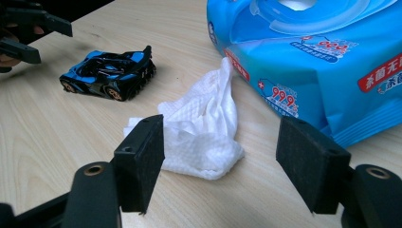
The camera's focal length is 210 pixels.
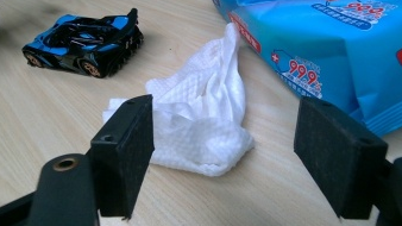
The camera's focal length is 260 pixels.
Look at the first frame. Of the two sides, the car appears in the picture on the left.
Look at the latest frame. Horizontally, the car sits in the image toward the left.
